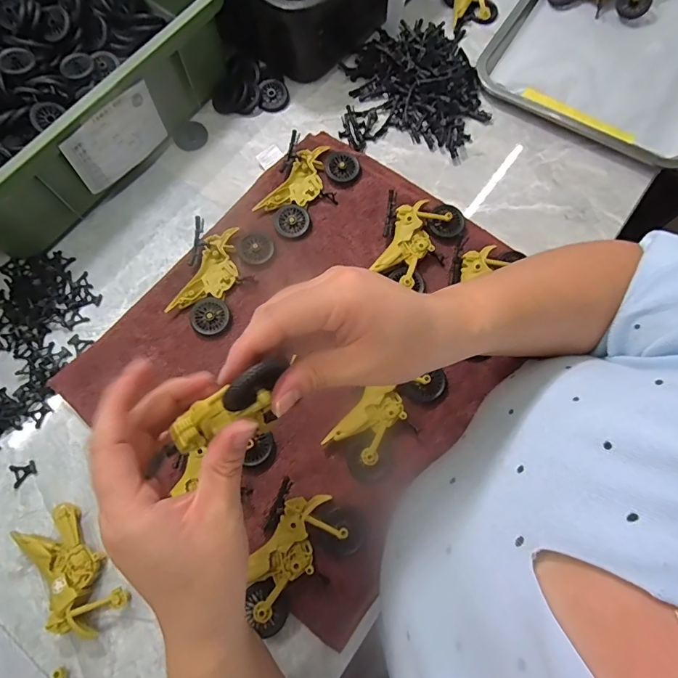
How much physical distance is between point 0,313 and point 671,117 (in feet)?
2.490

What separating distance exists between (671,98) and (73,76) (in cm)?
69.3

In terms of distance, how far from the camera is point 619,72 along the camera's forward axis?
0.509 metres

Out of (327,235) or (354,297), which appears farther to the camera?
(327,235)

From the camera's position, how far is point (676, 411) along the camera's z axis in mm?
206

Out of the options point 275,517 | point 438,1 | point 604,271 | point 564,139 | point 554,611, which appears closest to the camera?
point 554,611

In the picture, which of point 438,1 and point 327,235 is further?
point 438,1

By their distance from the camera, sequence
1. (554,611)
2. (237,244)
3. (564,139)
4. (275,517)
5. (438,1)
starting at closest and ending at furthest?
1. (554,611)
2. (275,517)
3. (237,244)
4. (564,139)
5. (438,1)

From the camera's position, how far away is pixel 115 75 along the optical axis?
0.382 metres

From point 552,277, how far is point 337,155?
0.277 meters

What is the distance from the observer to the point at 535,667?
7.40 inches

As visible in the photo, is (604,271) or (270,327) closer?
(270,327)

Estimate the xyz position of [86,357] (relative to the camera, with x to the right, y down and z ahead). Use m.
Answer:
(-0.243, 0.018, 0.401)

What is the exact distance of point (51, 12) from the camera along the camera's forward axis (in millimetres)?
468

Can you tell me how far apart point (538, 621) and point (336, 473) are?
0.189 metres

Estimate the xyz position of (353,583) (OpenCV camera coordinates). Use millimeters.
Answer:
(12, 196, 333)

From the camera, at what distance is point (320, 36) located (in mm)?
459

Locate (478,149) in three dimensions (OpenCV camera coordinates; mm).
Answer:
(159, -217, 477)

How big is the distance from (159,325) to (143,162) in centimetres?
20.5

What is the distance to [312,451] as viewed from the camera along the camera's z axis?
1.205 ft

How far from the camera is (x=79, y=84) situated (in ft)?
1.564

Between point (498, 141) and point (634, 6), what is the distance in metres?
0.262

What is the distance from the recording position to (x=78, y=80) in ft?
1.561
